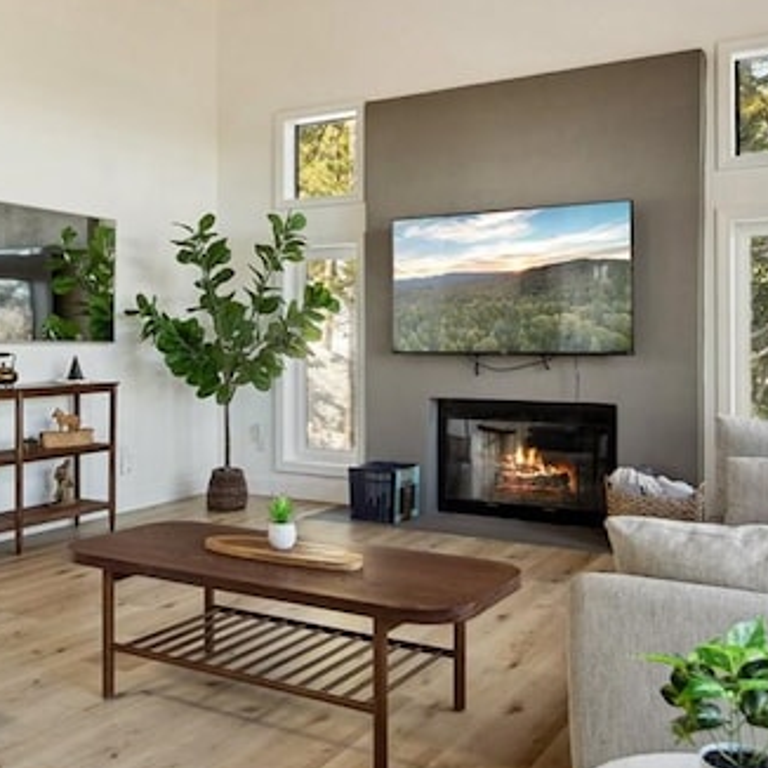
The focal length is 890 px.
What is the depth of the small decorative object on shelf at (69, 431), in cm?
560.5
